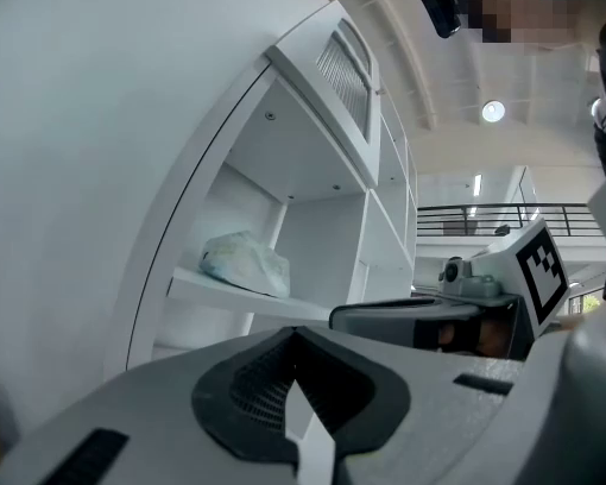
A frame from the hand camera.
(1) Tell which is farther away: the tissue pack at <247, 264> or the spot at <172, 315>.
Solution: the spot at <172, 315>
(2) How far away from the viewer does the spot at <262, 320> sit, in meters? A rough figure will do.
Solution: 0.39 m
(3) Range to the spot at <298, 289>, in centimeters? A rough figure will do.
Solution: 35 cm
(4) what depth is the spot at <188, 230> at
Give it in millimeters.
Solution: 109 mm
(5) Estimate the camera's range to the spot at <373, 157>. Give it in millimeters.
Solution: 331 mm
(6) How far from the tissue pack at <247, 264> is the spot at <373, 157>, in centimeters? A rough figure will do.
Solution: 32 cm
